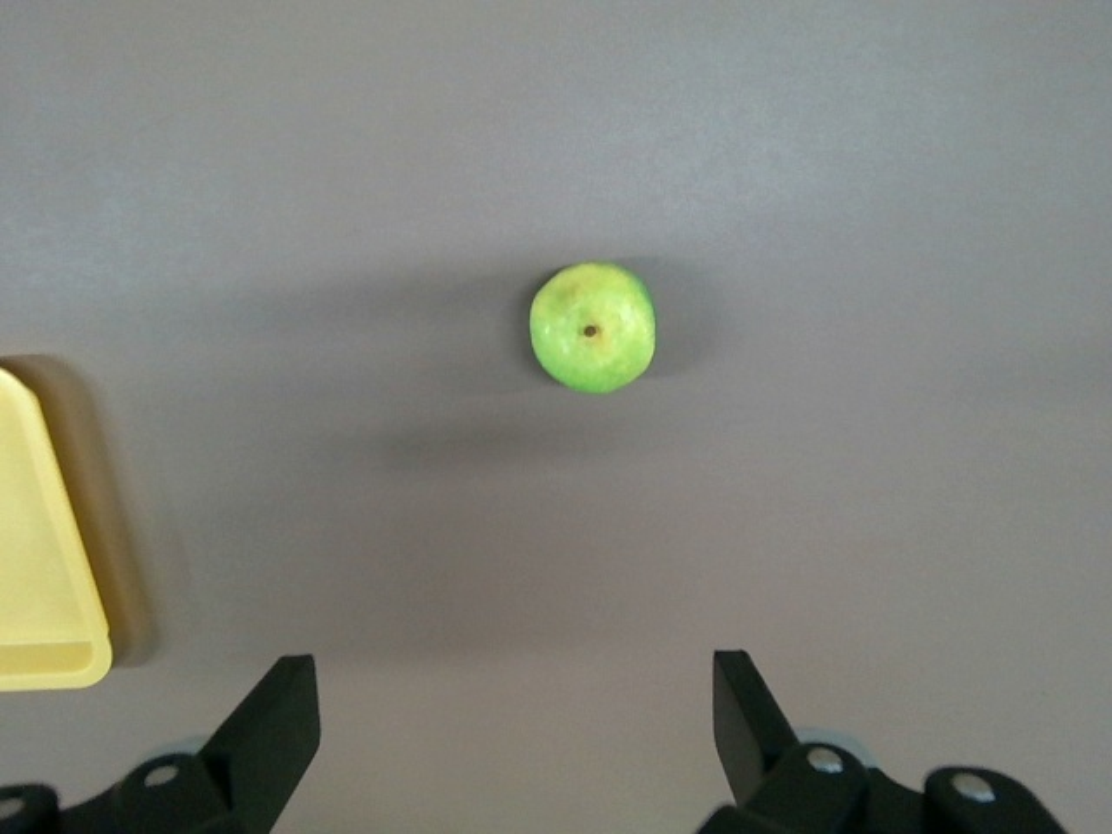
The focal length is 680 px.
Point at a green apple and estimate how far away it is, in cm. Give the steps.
Pixel: (593, 317)
Opposite edges: (592, 263), (592, 391)
Span in the image = 391 − 263 = 128 px
Physical span ≈ 7.5 cm
Distance = focal length × physical span ÷ span in the image = 680 × 7.5 ÷ 128 = 39.8 cm
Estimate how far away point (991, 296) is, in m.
0.429
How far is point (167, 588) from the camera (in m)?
0.533
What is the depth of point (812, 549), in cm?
48.9
